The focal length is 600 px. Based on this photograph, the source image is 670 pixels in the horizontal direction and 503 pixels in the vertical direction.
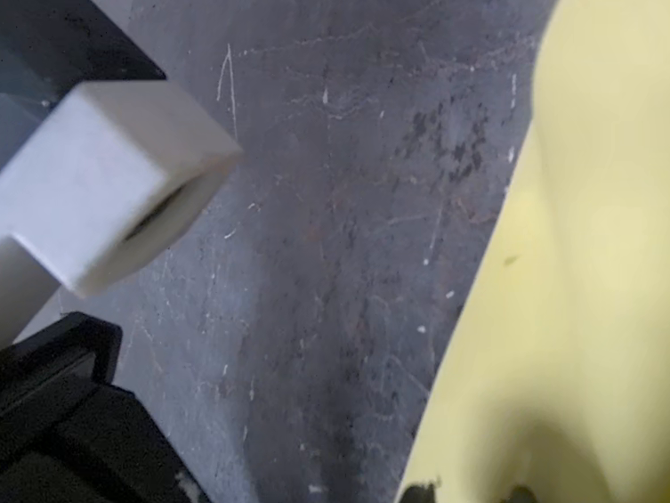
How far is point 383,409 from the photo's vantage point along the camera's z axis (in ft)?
0.464

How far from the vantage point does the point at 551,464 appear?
0.090m

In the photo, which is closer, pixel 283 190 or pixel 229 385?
pixel 283 190

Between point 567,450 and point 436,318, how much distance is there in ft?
0.141

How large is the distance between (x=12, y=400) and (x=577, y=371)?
0.130m

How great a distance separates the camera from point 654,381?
0.235 feet

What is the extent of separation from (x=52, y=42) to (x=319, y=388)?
10.1 centimetres

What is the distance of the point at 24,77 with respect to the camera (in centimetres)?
10.1

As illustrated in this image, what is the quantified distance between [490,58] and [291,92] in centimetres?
10.4

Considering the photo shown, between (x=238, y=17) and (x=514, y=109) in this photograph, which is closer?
(x=514, y=109)

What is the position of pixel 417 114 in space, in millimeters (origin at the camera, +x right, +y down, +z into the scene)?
(19, -30, 136)

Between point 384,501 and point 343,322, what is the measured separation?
4.2cm

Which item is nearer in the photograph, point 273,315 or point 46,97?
point 46,97

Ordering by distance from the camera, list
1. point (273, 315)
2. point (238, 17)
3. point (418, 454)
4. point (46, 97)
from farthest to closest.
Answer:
point (238, 17)
point (273, 315)
point (418, 454)
point (46, 97)

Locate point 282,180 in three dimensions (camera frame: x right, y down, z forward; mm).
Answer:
(-16, -23, 208)

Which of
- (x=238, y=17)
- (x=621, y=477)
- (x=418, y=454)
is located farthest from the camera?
(x=238, y=17)

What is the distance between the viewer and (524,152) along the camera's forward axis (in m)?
0.100

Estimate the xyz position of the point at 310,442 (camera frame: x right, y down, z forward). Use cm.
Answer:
(-0.4, 4.7, 17.2)

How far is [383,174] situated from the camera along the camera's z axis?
0.486 ft

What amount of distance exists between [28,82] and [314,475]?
0.364 ft

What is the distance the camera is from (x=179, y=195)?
0.114m

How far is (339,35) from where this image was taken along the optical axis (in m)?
0.178

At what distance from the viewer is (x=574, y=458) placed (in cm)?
8.6
